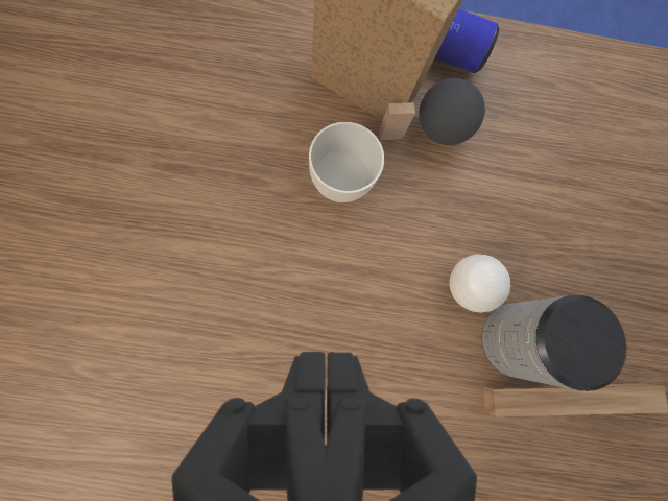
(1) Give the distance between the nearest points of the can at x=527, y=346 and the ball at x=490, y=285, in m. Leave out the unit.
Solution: 0.006
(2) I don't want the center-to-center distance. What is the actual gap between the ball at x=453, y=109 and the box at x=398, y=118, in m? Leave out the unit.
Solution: 0.013
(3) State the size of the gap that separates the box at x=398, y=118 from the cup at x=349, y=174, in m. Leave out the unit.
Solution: 0.024
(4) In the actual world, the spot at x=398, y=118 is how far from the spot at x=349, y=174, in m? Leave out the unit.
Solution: 0.076
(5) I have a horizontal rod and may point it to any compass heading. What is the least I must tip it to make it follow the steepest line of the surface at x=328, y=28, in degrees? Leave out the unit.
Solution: 90
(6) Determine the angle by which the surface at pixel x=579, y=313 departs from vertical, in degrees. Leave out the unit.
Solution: 90
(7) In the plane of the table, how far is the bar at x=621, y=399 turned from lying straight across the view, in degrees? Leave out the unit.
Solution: 0
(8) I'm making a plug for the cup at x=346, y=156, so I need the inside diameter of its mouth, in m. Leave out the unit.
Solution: 0.068
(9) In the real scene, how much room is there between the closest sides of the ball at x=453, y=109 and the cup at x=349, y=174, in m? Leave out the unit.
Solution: 0.059
